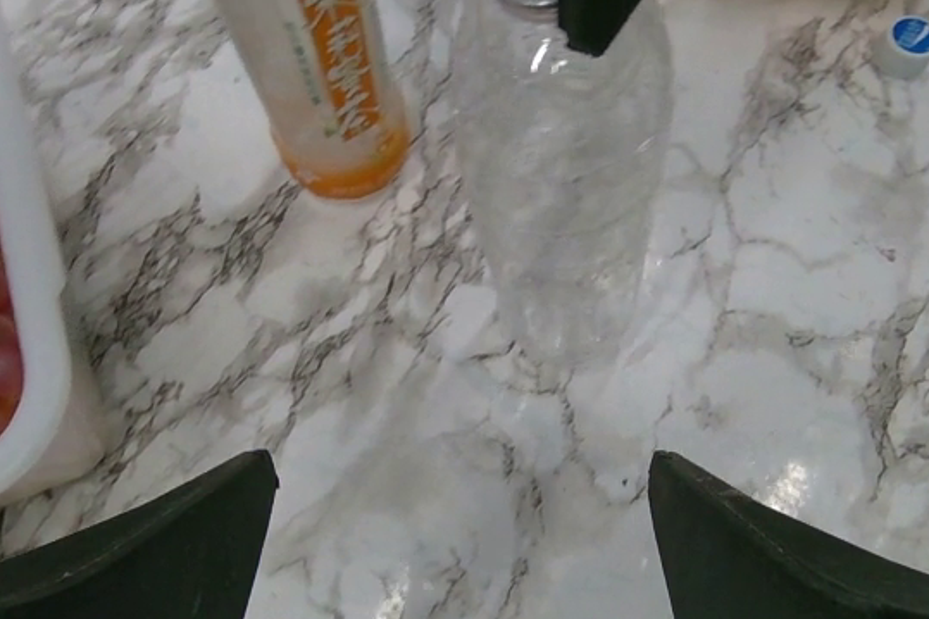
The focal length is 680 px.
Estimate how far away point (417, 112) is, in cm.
36.8
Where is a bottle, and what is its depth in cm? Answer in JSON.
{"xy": [300, 18], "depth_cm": 23.5}
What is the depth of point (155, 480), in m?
0.305
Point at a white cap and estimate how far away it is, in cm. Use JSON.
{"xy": [905, 47], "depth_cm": 36.0}
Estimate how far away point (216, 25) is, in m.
0.390
